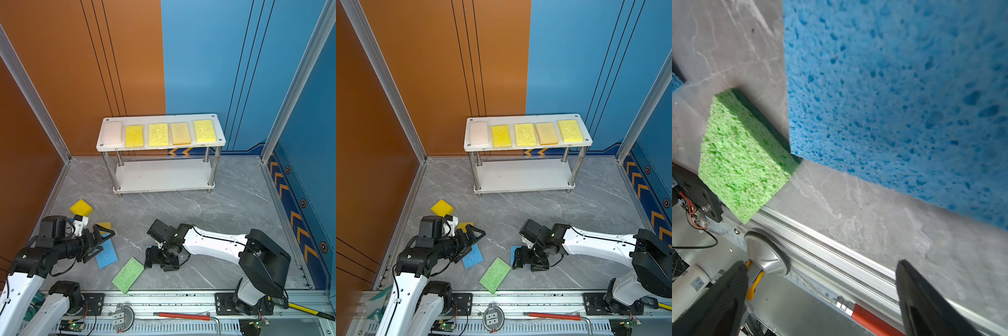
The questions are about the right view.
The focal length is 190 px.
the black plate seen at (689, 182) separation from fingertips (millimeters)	233
